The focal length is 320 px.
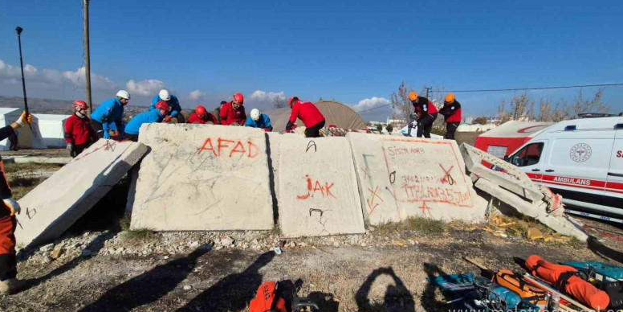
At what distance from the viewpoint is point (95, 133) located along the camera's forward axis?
22.6 ft

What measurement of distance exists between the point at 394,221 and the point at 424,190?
99 centimetres

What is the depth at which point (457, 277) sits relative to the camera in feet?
12.8

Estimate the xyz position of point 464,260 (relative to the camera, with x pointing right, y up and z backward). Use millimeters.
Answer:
(2192, -1492, -4575)

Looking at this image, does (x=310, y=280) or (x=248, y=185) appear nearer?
(x=310, y=280)

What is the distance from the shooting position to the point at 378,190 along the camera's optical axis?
581cm

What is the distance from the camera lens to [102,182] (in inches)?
179

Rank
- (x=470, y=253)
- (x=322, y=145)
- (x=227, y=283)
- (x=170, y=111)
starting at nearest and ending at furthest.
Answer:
(x=227, y=283) → (x=470, y=253) → (x=322, y=145) → (x=170, y=111)

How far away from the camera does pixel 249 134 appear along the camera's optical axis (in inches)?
221

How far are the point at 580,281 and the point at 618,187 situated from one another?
14.2 feet

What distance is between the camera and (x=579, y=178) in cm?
689

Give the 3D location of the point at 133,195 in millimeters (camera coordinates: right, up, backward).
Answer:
(-2758, -619, -4947)

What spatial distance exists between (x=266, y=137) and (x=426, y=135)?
5021 millimetres

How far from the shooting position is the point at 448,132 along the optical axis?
8627 mm

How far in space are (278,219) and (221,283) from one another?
1770 mm

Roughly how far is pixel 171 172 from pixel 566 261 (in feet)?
20.1

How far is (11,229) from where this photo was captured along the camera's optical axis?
11.0 ft

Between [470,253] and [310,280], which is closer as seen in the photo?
[310,280]

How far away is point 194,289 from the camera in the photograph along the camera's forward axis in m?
3.50

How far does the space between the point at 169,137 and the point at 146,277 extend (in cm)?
234

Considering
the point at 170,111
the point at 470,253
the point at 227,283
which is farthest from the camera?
the point at 170,111

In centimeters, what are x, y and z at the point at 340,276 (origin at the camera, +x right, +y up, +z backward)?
(35, -148, -392)

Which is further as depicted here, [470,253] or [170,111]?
[170,111]
